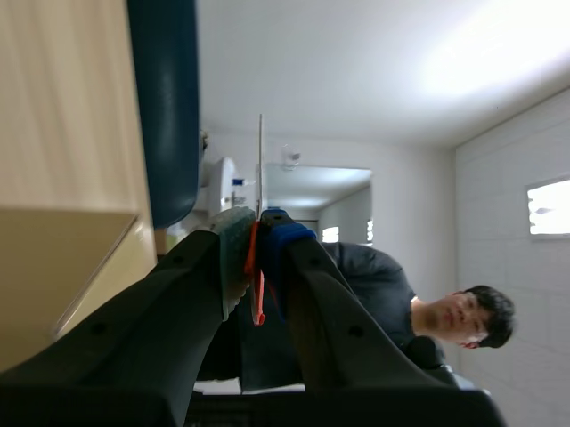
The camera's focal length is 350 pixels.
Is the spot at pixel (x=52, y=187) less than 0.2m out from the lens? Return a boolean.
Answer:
False
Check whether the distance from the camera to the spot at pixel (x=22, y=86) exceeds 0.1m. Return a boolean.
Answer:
True
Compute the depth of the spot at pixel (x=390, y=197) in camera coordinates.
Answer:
2.83m
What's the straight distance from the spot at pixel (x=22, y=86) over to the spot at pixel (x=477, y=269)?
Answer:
2.84m
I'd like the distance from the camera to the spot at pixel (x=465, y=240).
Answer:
2.71m
